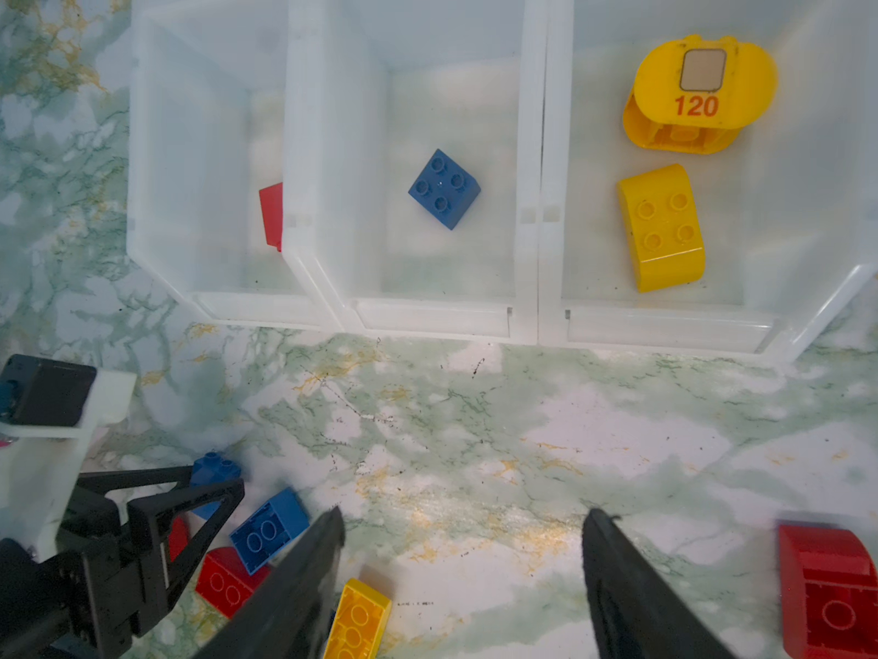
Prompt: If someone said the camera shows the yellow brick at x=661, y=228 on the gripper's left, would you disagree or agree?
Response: disagree

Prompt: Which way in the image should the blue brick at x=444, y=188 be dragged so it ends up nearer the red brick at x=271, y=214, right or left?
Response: left

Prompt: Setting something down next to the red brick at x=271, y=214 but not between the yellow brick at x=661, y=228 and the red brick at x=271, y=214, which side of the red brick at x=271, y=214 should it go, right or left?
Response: left

